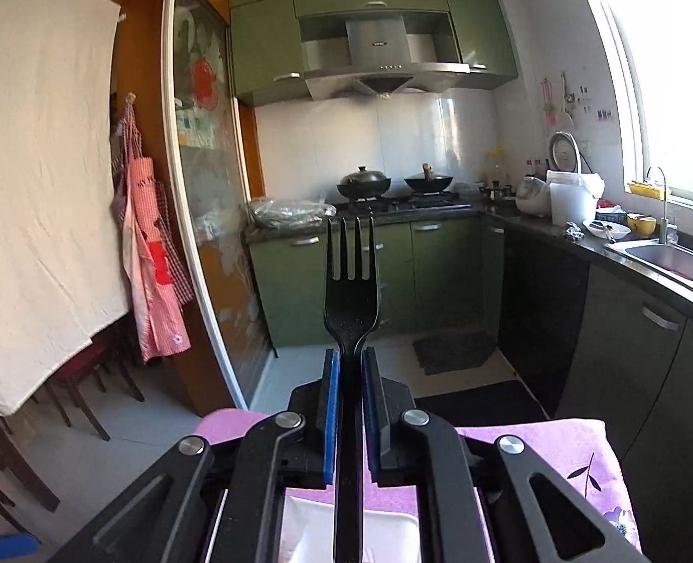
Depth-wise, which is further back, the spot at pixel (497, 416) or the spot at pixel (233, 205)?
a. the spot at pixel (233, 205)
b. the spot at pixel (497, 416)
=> a. the spot at pixel (233, 205)
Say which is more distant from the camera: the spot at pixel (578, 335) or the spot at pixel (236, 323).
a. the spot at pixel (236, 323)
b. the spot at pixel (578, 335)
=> a. the spot at pixel (236, 323)
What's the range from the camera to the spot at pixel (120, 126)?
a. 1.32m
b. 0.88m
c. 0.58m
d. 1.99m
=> b. 0.88m
